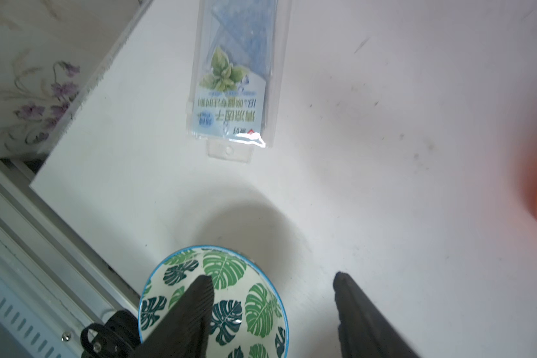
From the camera, how far is the green leaf bowl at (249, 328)? In inches, please.
8.3 in
To line the hand up with the green leaf bowl, how far left or right, and how far up or down? In inches, please.
Left 1.0 in and down 5.6 in
